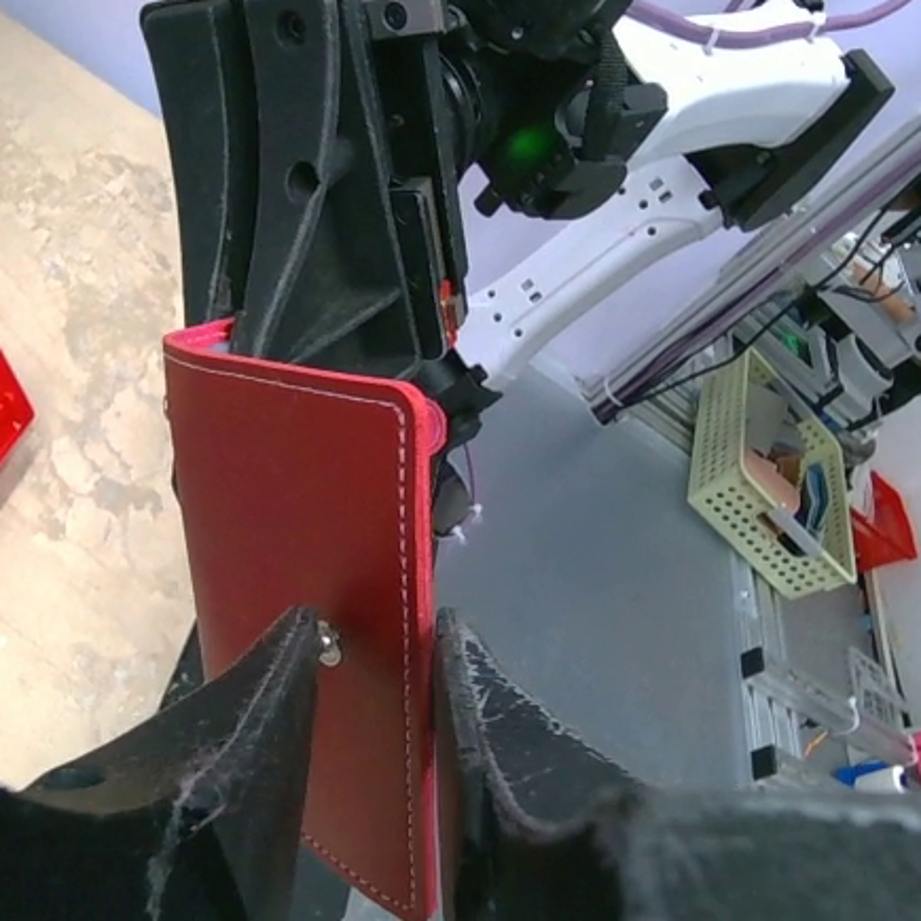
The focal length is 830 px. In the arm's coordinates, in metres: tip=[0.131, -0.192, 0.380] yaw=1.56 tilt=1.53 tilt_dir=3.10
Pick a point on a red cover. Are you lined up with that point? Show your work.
Red cover: pixel (299, 460)
Where the gripper would land if lowered straight down: (380, 626)
Error right in the image: about -0.022 m
Error up in the image: about 0.023 m
Image right, in the arm's axes = (cos(yaw), sin(yaw)) = (cos(1.56), sin(1.56)) = (0.011, 1.000)
Image up, in the arm's axes = (-sin(yaw), cos(yaw)) = (-1.000, 0.011)
Move = error right * image right + error up * image up = -0.022 * (0.011, 1.000) + 0.023 * (-1.000, 0.011) = (-0.023, -0.022) m
Target = tip + move = (0.131, -0.192) + (-0.023, -0.022) = (0.108, -0.214) m
Distance to move = sqrt((-0.023)^2 + (-0.022)^2) = 0.032 m
Lined up (within 0.02 m)? 0.032 >= 0.02, so no
